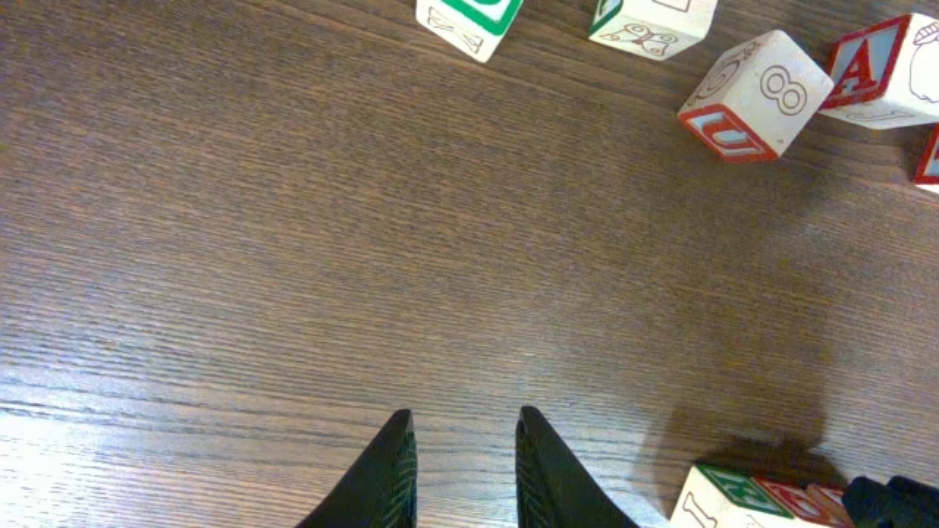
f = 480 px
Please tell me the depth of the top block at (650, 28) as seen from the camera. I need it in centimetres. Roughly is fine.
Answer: 16 centimetres or so.
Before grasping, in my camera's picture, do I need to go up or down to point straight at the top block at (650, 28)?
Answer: Up in the wrist-cam view.
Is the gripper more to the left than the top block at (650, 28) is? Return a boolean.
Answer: True
